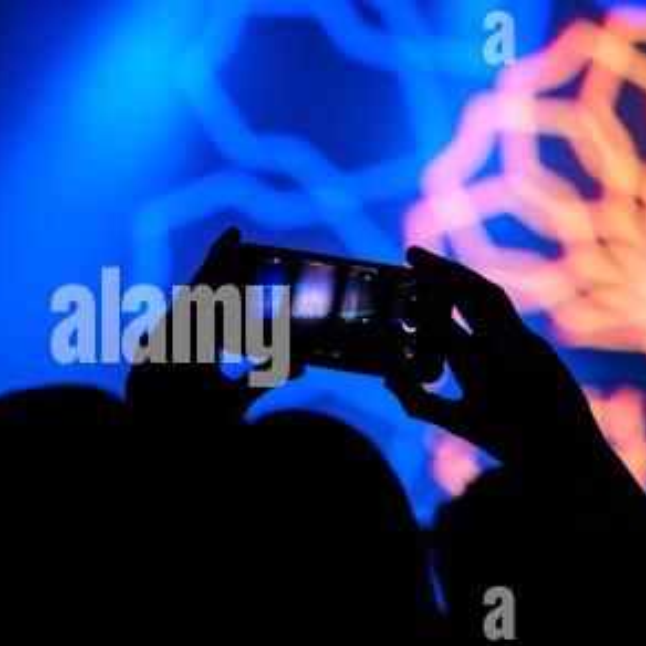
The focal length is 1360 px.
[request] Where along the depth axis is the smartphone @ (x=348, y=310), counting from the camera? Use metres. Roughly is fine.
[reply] It's 0.89 m away.
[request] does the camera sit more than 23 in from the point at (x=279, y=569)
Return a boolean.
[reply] true
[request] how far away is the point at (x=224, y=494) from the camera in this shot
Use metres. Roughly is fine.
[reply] Its depth is about 0.82 m.
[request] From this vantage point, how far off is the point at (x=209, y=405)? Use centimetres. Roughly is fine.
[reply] About 87 cm.
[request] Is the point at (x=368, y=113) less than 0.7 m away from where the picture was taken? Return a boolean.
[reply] false
